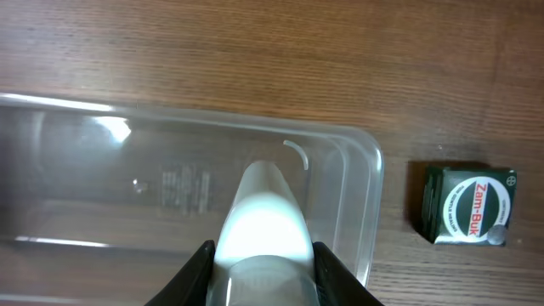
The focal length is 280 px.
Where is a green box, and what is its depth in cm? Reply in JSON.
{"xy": [469, 194], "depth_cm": 21.9}
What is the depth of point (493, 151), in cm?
24.3
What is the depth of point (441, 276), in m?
0.255
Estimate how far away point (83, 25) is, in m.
0.217
